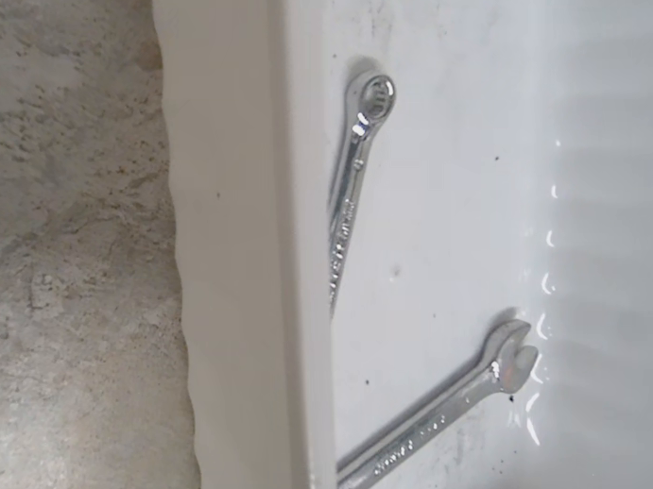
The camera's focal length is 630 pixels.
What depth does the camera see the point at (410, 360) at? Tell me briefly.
Depth: 7.7 inches.
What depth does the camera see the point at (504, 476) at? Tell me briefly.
Depth: 9.4 inches.
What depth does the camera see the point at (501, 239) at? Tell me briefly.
Depth: 8.3 inches.
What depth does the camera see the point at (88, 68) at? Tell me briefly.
Depth: 4.9 inches.
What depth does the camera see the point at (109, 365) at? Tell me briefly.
Depth: 5.5 inches.
